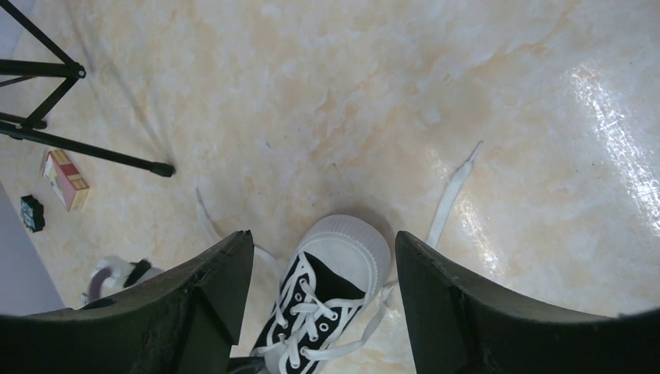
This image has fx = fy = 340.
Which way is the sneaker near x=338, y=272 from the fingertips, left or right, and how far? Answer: Right by 1.2 cm
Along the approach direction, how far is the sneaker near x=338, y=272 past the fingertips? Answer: Roughly 6.5 cm
